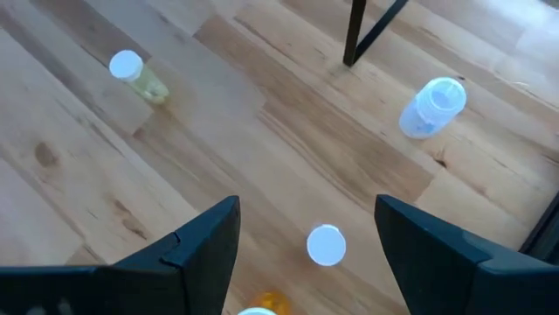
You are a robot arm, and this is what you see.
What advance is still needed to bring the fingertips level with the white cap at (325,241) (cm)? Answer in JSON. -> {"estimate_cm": 6.4}
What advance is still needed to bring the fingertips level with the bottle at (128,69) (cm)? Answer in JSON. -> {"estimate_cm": 15.4}
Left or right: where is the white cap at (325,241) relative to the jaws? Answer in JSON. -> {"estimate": "right"}
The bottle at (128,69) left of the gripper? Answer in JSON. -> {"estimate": true}
